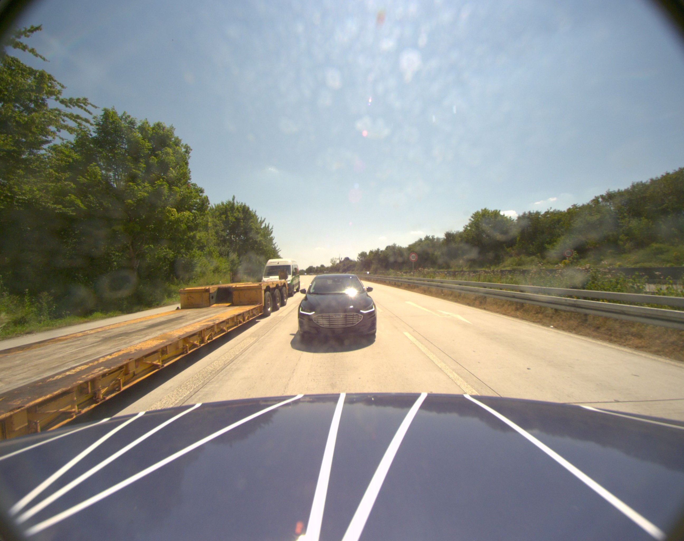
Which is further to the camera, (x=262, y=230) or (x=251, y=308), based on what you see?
(x=262, y=230)

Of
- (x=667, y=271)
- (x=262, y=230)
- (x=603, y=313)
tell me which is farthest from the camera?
(x=262, y=230)

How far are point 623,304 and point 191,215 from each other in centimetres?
2036

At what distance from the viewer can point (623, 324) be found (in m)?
4.81

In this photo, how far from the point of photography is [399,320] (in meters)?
7.94

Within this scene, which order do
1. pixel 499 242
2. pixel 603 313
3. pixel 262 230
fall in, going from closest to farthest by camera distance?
1. pixel 603 313
2. pixel 499 242
3. pixel 262 230

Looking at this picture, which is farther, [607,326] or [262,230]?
[262,230]

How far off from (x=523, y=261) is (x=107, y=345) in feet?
113

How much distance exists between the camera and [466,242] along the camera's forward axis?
4081cm

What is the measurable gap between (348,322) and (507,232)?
38651 millimetres

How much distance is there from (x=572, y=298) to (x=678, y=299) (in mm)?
1703

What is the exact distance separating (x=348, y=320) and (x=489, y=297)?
274 inches

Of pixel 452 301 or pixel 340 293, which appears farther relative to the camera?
pixel 452 301

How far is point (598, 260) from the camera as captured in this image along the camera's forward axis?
64.9 feet

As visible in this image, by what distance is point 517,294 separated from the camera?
8.36m

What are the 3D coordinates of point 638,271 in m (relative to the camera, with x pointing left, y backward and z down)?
(-19.91, -16.19, -0.09)

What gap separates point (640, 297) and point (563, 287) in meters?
1.55

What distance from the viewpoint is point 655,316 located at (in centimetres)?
492

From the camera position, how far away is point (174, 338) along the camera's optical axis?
14.7 feet

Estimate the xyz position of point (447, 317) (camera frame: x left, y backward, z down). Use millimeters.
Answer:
(-3454, -7992, 1487)

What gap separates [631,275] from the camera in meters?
16.6

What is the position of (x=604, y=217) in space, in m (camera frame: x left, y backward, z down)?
(-22.69, -20.89, -4.88)

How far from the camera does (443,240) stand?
45.8 meters
